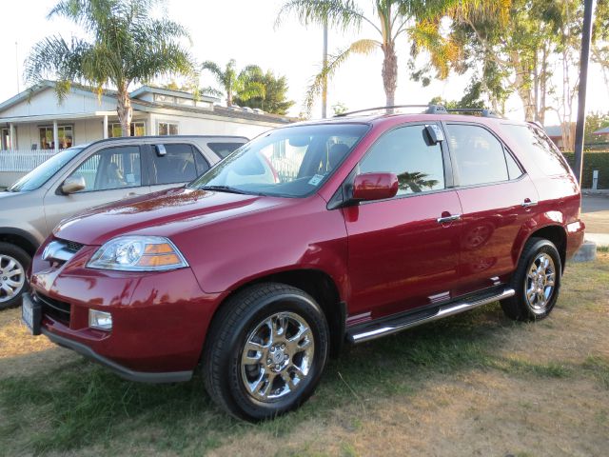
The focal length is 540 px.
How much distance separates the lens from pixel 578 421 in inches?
123

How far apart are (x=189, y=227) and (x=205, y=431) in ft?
3.76

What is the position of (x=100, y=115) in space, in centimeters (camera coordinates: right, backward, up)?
(-857, -2259, 474)

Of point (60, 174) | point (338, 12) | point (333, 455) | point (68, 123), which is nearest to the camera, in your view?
point (333, 455)

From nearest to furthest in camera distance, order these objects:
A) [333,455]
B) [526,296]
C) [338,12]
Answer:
[333,455], [526,296], [338,12]

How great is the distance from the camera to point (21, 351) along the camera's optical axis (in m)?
4.27

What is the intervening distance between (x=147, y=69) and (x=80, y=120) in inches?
379

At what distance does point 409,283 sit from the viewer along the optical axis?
3697 millimetres

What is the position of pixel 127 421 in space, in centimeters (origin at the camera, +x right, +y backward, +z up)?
(-103, -312, -112)

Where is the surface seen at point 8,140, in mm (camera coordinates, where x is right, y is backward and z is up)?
(-16042, -29109, 4764)

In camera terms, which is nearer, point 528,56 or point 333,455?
point 333,455

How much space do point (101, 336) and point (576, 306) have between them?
182 inches

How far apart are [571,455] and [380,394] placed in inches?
44.1

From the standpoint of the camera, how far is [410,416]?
316 cm

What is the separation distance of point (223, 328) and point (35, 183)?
13.0 ft

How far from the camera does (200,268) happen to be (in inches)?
110

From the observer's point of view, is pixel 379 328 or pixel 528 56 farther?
pixel 528 56

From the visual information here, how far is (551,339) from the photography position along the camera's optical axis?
177 inches

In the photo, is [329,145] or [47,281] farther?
[329,145]

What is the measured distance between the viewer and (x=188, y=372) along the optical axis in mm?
2852

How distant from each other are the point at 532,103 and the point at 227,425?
1346 inches

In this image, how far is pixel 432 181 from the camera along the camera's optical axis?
3953 mm

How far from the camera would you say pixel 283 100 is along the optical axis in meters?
58.5
